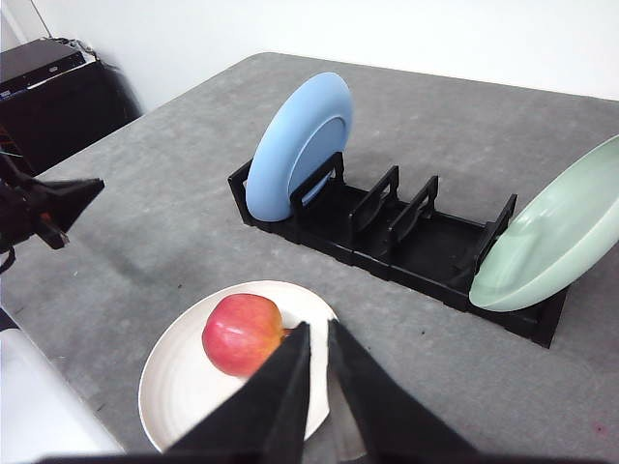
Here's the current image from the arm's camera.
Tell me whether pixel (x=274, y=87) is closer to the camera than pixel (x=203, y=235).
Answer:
Nope.
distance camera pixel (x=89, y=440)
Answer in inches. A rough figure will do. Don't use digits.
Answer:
Sixteen inches.
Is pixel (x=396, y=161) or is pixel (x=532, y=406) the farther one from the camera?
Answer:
Pixel (x=396, y=161).
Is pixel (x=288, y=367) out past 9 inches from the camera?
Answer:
Nope.
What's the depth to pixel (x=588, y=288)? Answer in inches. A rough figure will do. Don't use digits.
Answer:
Seventeen inches.
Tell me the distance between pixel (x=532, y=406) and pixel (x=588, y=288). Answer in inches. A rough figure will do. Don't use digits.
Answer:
Six inches.
